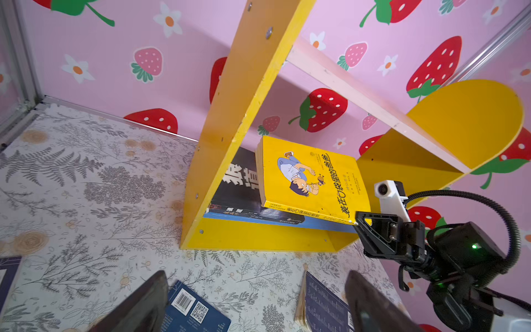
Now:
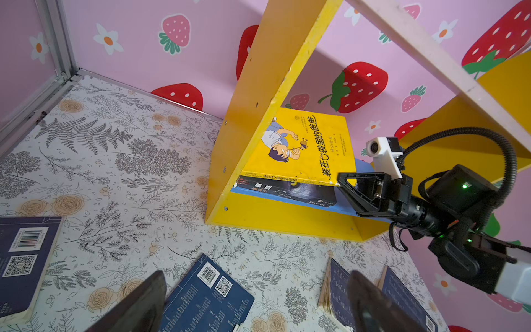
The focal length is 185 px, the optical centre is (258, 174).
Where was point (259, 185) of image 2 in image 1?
[230, 209]
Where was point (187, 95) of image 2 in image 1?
[161, 119]
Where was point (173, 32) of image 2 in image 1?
[145, 62]
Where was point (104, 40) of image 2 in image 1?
[73, 69]
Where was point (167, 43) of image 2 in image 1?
[139, 72]
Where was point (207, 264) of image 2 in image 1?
[182, 290]
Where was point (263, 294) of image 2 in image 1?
[240, 315]
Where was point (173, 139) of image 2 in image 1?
[147, 164]
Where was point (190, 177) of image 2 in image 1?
[164, 202]
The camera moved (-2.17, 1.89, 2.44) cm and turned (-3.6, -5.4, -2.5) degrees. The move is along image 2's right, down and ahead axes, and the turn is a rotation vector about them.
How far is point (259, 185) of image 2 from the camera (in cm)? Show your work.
In image 1: (230, 209)
Lens distortion: small
Corrected for the turn = (230, 209) rotated by (3.6, 5.4, 2.5) degrees = (247, 196)
Disparity in x = 247 - 259 = -12 px
Pixels from centre = 247 - 258 = -11 px
Depth = (focal length * move right - pixels from centre * move ahead) / disparity = (185 * (-2.17) - (-11) * 2.44) / (-12) = (-401.45 - (-26.84)) / (-12) = -374.61 / (-12) = 31.2 cm
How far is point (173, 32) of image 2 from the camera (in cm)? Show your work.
In image 1: (145, 62)
Lens distortion: small, but non-square pixels can throw off triangulation
Depth by eye ~ 47.3 cm
